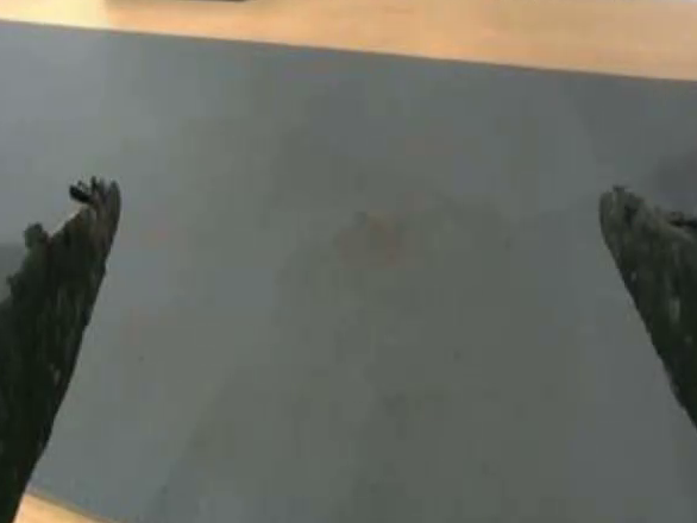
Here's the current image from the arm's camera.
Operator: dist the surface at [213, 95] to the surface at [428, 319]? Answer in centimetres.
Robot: 26.5 cm
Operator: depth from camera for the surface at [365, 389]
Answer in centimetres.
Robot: 23.1 cm
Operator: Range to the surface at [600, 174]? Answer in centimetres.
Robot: 35.2 cm
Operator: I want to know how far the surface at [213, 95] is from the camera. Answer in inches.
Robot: 17.7 in
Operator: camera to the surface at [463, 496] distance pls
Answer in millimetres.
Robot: 198 mm
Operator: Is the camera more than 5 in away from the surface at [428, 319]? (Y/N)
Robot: Y
